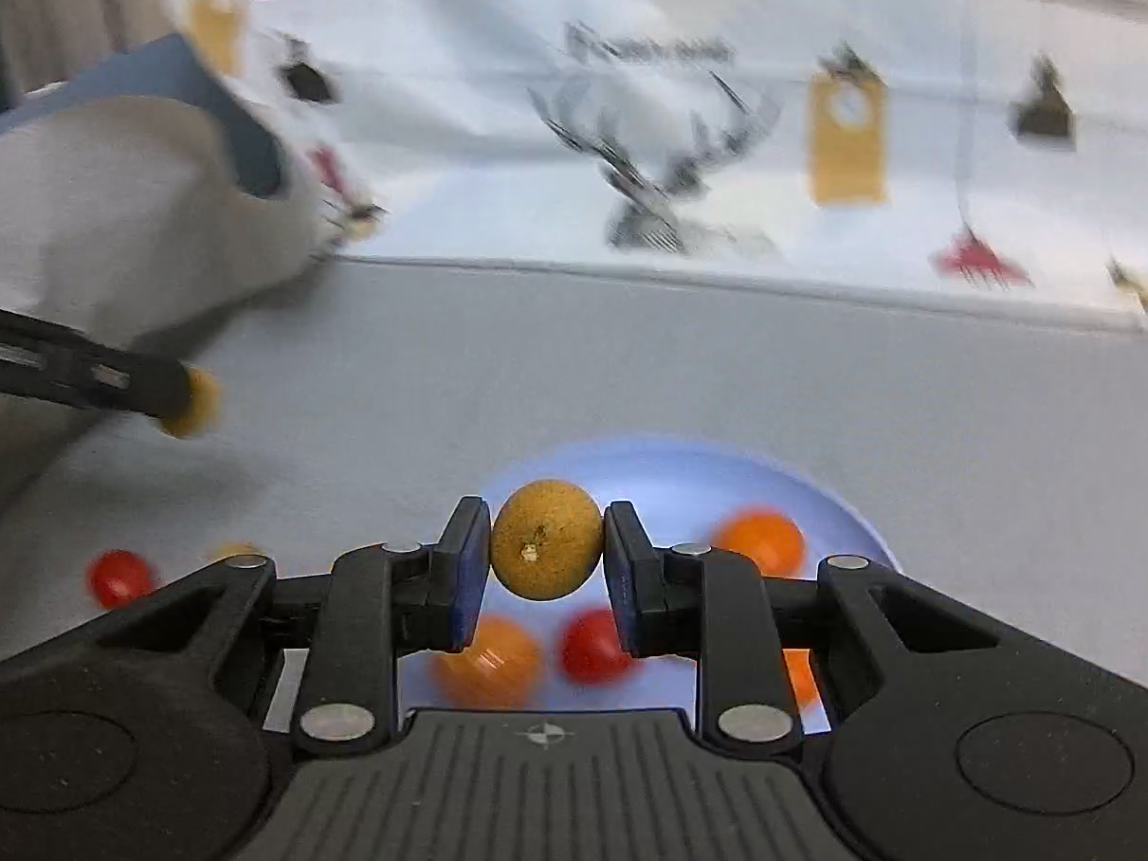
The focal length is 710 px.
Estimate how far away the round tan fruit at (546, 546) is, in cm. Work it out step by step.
Actual size ≈ 2.3 cm
Endpoints: (546, 479), (546, 600)
Size in the image = 600 - 479 = 121 px
Distance from the camera = focal length × actual size / size in the image = 710 × 2.3 / 121 = 13.5 cm
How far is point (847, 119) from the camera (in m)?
0.492
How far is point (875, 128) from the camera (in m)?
0.488
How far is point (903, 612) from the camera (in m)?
0.078
